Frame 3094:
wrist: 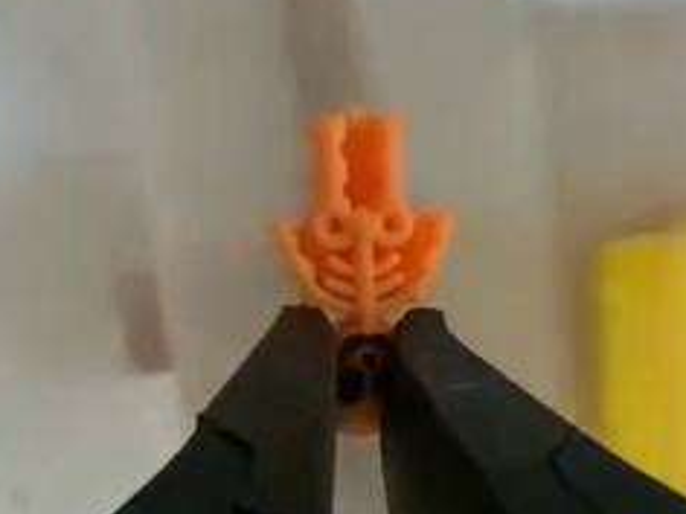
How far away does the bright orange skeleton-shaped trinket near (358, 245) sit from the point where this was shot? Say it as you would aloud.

eleven centimetres

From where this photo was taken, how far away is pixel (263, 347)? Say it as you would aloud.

nine centimetres

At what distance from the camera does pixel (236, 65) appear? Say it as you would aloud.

nineteen centimetres

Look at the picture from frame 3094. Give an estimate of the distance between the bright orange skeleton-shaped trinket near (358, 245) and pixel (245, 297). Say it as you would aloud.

ten centimetres

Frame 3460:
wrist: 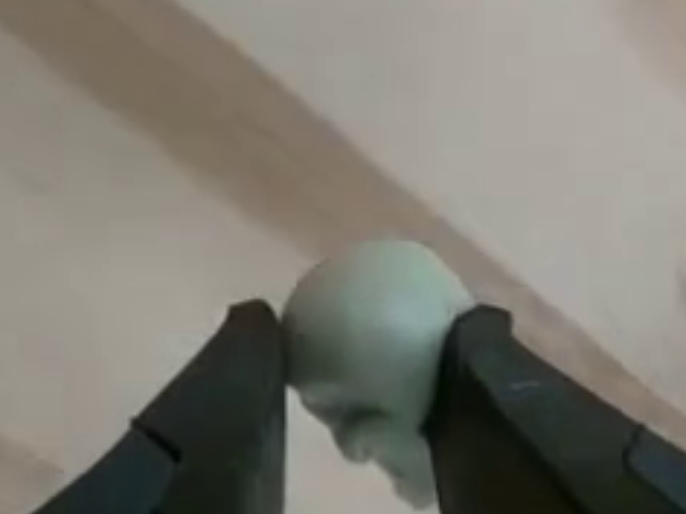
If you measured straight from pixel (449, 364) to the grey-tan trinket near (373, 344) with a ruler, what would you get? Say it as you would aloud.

one centimetre

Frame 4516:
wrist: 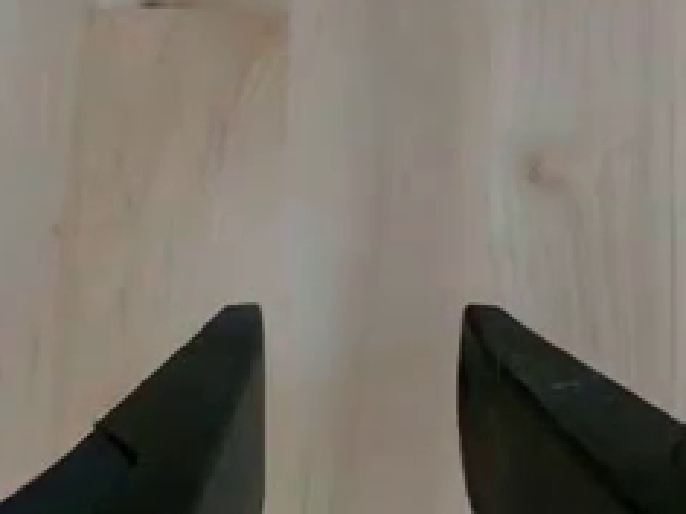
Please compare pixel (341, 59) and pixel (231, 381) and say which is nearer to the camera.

pixel (231, 381)

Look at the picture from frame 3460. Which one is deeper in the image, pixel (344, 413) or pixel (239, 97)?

pixel (239, 97)

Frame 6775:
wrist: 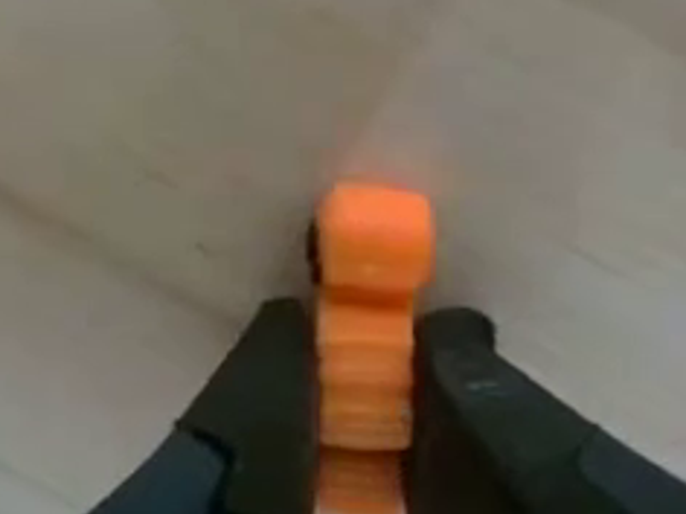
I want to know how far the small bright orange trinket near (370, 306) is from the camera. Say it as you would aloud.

ten centimetres

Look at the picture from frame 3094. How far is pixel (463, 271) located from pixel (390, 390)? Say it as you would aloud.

twelve centimetres

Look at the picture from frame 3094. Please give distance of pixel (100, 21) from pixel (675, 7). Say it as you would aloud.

thirteen centimetres

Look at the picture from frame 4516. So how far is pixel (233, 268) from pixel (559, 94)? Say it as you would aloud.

eight centimetres

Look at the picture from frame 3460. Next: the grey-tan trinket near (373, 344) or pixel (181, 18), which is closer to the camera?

the grey-tan trinket near (373, 344)

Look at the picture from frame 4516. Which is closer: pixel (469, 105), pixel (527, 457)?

pixel (527, 457)

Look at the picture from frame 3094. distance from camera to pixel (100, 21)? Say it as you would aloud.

nineteen centimetres

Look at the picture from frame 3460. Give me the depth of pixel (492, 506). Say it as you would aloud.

nine centimetres

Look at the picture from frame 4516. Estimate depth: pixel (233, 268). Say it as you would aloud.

twenty centimetres

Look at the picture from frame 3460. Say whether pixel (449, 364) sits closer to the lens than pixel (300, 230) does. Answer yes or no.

yes

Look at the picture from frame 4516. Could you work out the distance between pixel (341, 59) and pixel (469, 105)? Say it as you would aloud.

three centimetres

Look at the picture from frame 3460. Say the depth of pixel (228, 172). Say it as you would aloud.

fifteen centimetres

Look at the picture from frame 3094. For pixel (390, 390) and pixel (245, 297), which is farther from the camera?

pixel (245, 297)

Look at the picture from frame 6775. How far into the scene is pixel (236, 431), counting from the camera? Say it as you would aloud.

seven centimetres

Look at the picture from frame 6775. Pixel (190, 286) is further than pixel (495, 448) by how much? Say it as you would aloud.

three centimetres

